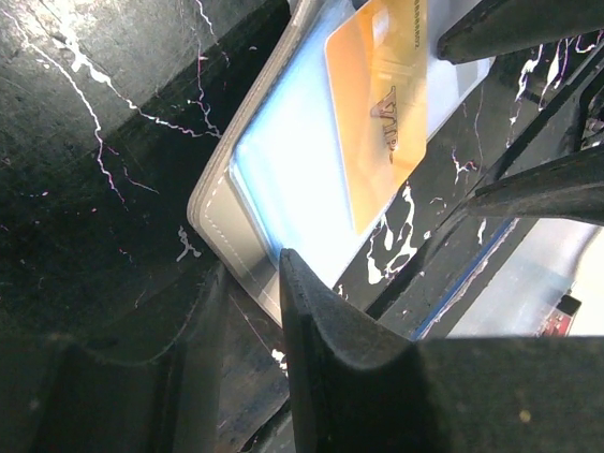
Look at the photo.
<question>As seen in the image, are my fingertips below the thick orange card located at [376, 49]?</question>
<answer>yes</answer>
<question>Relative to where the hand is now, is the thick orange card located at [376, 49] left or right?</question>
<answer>right</answer>
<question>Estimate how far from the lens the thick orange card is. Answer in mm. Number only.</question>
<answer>141</answer>
